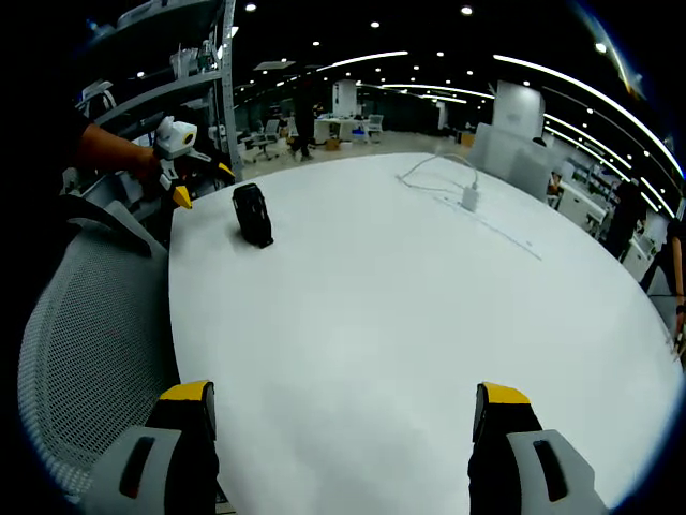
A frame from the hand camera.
Query: Give me the range from the camera to pixel column 447, row 234.
A. 366mm
B. 220mm
Result: A
Query: Estimate the camera's range to pixel column 295, row 380.
A. 124mm
B. 181mm
Result: B
Query: Which sits in front relative to the camera, pixel column 285, row 378 or pixel column 233, row 451?
A. pixel column 233, row 451
B. pixel column 285, row 378
Result: A
